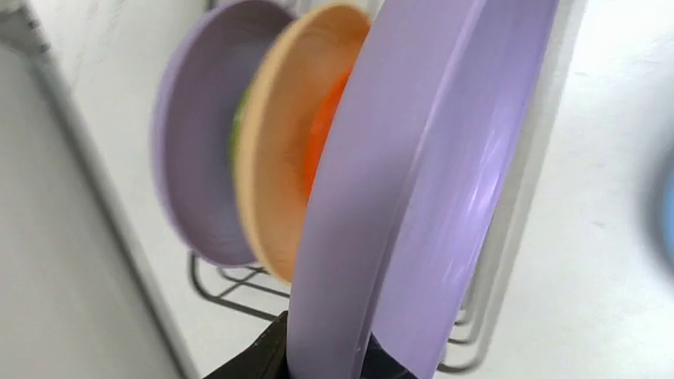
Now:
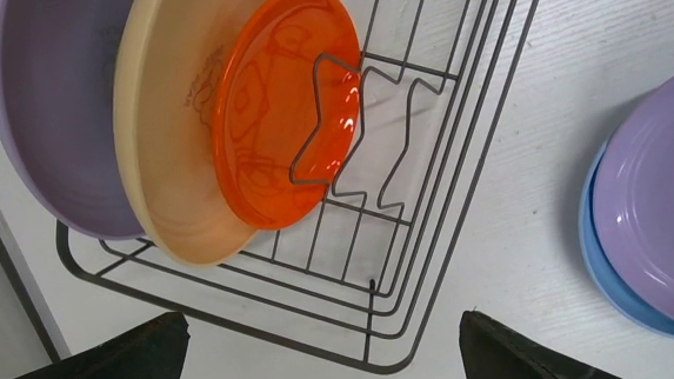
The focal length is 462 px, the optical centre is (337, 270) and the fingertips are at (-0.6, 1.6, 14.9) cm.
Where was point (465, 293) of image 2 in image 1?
[534, 303]
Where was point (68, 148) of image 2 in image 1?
[201, 200]
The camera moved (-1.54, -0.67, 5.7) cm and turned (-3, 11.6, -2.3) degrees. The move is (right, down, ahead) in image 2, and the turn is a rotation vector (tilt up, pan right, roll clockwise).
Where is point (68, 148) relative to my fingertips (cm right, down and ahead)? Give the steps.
In image 1: (201, 200)
Lens distortion: small, but the parallax is too slight for a reliable depth
Depth ≈ 24.6 cm
Right of the camera ≈ -14.5 cm
Down from the camera ≈ -6.5 cm
From the fingertips = (right, down, depth) − fingertips = (-14.5, -6.5, 24.6) − (-0.6, 1.6, 14.9) = (-13.9, -8.1, 9.7) cm
Between the fingers? no
